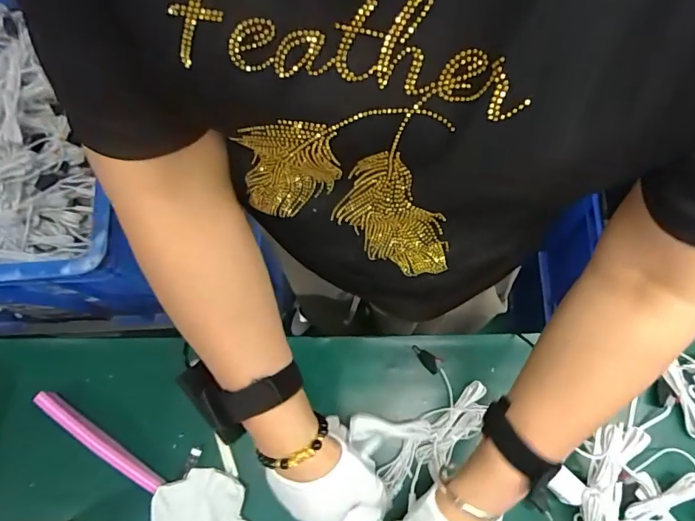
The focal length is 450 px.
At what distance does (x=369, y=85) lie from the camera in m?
0.195

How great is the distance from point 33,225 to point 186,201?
467mm

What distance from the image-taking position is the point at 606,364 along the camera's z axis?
0.887 ft

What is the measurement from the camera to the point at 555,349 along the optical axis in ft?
1.004

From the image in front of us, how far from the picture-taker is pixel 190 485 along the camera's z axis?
462 mm

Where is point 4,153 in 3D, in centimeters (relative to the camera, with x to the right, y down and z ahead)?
(-45.0, -13.7, 65.4)

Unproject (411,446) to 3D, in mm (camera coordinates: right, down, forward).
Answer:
(68, 199, 456)

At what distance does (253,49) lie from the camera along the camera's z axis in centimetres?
19.6

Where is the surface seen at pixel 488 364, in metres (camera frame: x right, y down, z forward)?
(0.164, 0.122, 0.497)

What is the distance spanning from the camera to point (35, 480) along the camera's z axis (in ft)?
1.635

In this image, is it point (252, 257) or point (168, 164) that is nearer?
point (168, 164)

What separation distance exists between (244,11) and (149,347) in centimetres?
46.4

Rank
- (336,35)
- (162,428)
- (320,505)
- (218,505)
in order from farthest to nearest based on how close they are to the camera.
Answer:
(162,428)
(218,505)
(320,505)
(336,35)

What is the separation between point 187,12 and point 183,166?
13.2cm

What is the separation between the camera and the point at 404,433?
44.4cm

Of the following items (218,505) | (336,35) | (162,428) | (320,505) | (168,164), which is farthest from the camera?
(162,428)

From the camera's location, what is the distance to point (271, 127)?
0.739 feet

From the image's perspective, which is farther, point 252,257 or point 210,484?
point 210,484

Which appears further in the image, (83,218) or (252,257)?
(83,218)

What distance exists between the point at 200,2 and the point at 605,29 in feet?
0.483

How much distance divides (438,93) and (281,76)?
0.217 ft

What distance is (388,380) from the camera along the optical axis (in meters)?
0.498

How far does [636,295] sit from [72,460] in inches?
22.99
